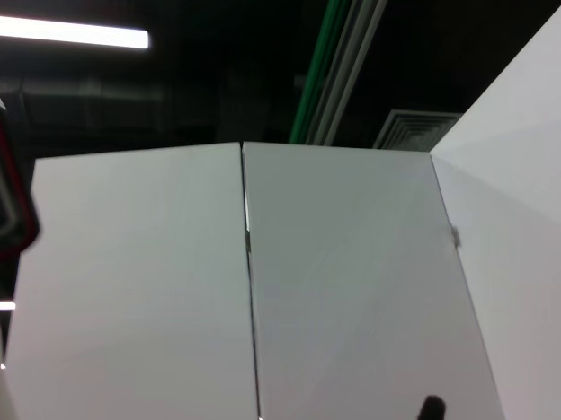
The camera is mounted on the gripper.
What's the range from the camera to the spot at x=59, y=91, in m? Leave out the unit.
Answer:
2.925
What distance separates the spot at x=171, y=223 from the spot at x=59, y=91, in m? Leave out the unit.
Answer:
2.259
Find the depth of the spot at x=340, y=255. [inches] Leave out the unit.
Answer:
38.9
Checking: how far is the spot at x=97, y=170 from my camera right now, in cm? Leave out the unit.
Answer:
105.2
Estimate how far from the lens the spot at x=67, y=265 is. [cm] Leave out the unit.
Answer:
94.6
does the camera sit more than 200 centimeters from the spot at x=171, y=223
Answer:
No
